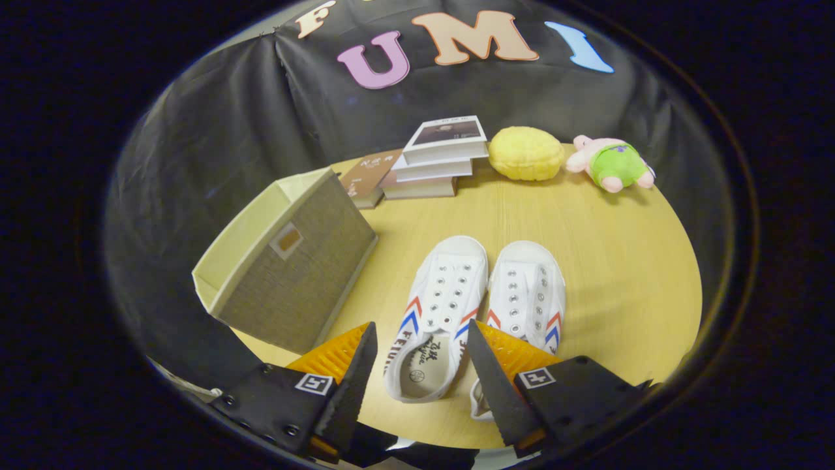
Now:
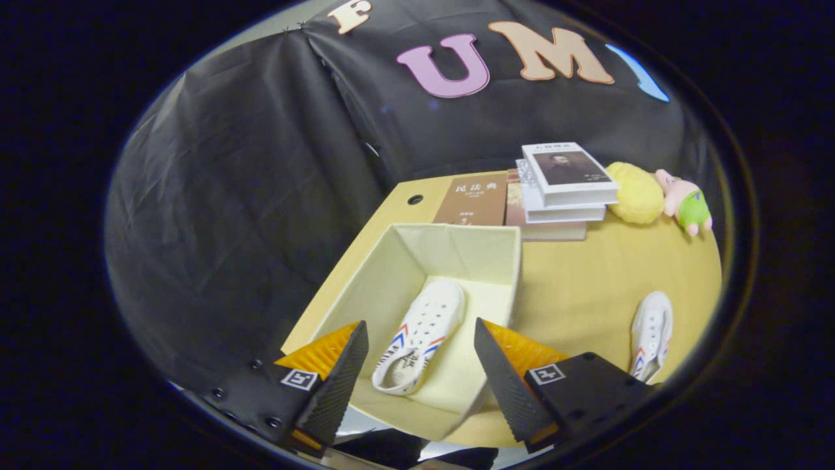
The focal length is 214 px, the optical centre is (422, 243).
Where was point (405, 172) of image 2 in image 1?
[338, 155]
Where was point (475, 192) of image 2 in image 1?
[373, 164]
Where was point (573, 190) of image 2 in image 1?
[432, 146]
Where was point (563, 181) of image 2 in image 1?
[429, 141]
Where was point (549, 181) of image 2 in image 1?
[415, 142]
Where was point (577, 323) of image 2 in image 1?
[417, 267]
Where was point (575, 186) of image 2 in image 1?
[437, 143]
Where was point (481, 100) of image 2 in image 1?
[403, 88]
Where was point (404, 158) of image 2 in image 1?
[337, 143]
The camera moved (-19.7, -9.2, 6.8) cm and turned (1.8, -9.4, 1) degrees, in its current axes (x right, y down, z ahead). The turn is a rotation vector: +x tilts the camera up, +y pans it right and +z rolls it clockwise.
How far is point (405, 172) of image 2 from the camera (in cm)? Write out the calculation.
In image 1: (338, 155)
Lens distortion: too large to triangulate
Depth by eye ≈ 98.4 cm
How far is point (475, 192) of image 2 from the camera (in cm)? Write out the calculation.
In image 1: (373, 164)
Lens distortion: too large to triangulate
Depth by eye ≈ 55.6 cm
